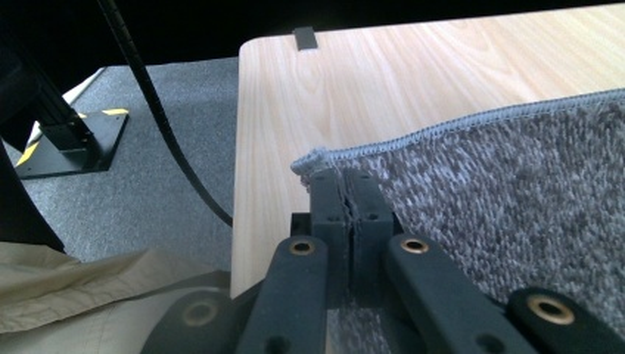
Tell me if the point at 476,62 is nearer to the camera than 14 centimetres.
Nope.
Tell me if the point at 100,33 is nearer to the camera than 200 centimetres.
Yep.
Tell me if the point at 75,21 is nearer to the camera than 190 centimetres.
Yep.
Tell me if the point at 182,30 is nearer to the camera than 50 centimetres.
Nope.
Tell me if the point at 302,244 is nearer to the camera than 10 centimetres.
Yep.
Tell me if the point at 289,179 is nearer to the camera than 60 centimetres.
Yep.
